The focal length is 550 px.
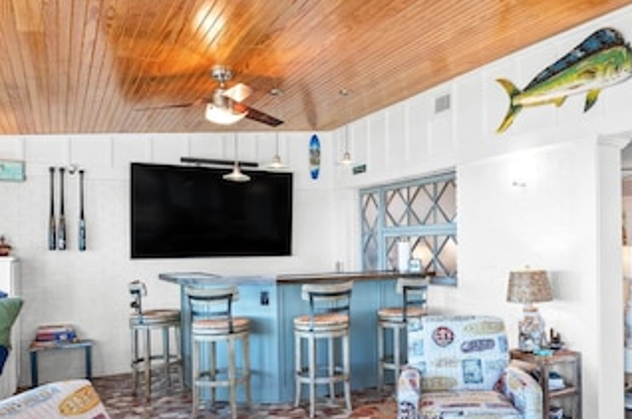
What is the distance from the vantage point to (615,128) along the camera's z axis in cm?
345

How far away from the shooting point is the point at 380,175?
617 centimetres

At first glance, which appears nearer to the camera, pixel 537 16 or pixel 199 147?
pixel 537 16

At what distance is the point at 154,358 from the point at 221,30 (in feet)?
13.3

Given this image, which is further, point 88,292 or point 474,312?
point 88,292

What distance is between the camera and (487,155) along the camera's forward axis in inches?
181

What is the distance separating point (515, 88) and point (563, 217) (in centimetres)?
113

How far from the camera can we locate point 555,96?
395cm

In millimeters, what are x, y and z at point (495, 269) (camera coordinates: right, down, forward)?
(1573, 518, 4571)

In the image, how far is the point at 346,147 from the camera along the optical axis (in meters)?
6.87

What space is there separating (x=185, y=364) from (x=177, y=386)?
33cm

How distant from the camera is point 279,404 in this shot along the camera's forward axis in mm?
4885

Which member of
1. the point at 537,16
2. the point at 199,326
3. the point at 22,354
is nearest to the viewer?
the point at 537,16

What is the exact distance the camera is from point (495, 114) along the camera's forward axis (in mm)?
4522

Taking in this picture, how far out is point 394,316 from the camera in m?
4.91

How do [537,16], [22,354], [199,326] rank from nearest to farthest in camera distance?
1. [537,16]
2. [199,326]
3. [22,354]

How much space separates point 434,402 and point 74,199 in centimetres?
513

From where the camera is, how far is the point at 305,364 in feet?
16.7

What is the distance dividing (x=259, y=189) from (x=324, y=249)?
1132 millimetres

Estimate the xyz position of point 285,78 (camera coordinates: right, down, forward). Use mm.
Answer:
(-211, -1083, 4890)

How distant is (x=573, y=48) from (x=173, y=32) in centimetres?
271

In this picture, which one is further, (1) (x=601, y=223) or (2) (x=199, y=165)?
(2) (x=199, y=165)

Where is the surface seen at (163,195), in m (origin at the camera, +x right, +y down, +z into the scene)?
(-1.70, -0.13, 6.91)
